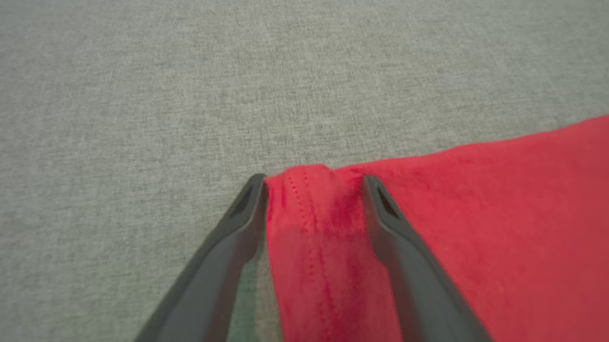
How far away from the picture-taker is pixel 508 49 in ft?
0.43

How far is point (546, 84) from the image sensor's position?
12.4 cm

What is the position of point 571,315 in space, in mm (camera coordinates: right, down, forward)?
(94, 51, 86)

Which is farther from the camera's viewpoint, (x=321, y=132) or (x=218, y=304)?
(x=321, y=132)

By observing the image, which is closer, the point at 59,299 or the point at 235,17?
the point at 59,299

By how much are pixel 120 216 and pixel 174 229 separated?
2.1cm

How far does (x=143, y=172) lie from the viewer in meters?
0.10

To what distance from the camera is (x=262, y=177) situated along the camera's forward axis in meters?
0.10

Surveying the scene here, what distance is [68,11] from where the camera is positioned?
5.52 inches

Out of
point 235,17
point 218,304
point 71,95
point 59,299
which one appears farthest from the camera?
point 235,17

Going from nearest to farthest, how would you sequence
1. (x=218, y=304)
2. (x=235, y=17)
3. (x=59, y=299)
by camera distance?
(x=218, y=304) < (x=59, y=299) < (x=235, y=17)

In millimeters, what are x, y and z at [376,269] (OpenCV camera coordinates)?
(25, 35, 93)

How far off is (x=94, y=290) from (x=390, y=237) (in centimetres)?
9.9

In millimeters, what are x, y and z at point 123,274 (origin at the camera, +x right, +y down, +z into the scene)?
(-62, 36, 89)

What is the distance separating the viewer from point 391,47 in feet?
0.43

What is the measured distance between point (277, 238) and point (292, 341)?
33 millimetres

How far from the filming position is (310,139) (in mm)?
109

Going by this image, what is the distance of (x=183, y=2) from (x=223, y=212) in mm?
123

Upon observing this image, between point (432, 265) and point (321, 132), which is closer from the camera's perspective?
point (432, 265)

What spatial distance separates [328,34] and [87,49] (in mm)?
120

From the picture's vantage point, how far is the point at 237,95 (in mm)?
117

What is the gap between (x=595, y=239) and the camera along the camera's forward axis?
9.7 cm

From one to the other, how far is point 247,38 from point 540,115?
0.471ft
